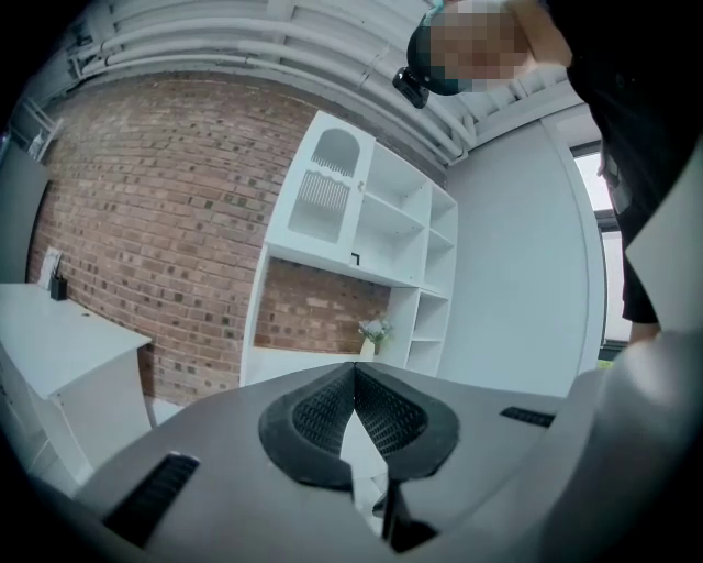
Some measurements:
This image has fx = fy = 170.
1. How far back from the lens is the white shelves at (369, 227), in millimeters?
~926 millimeters
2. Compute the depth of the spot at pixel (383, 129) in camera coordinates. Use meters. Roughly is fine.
~1.10 meters
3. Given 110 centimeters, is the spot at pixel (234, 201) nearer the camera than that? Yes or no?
yes
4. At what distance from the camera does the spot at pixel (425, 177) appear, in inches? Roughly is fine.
~33 inches
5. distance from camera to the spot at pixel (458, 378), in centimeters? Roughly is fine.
~101 centimeters
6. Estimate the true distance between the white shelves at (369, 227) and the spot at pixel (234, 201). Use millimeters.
~734 millimeters
